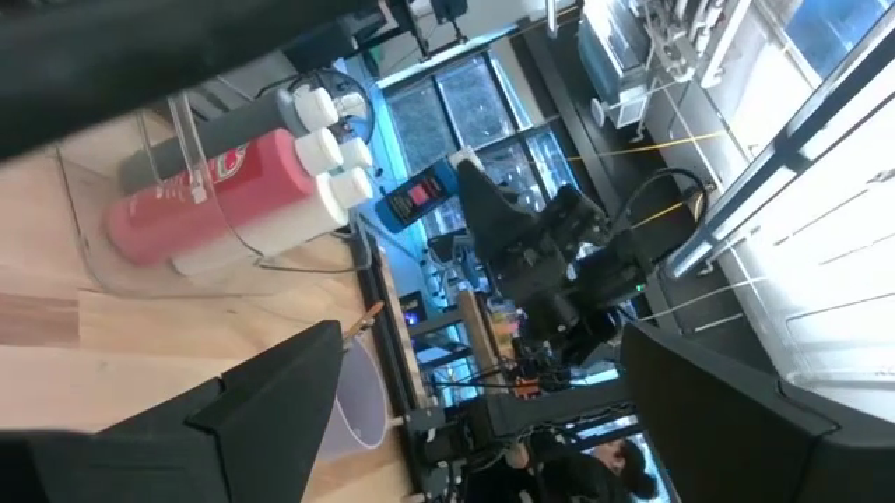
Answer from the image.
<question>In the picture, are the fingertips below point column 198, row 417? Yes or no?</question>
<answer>No.</answer>
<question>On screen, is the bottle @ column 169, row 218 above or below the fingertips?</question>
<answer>Above.</answer>
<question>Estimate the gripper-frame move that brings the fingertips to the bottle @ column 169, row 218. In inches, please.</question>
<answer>7.8 inches to the left, 0.9 inches down, 7.6 inches forward.</answer>
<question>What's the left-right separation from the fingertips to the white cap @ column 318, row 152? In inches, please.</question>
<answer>3.8 inches to the left.</answer>
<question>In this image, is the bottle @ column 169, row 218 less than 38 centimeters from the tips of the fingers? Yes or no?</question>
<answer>Yes.</answer>
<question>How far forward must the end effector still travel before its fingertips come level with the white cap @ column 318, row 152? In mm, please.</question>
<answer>Approx. 202 millimeters.</answer>
